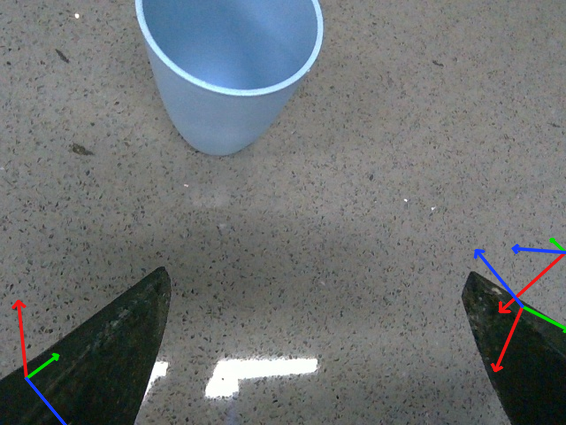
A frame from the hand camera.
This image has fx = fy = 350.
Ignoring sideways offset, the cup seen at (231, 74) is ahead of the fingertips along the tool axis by 172 mm.
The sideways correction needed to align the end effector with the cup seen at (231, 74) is 44 mm to the left.
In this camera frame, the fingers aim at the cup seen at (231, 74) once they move up.
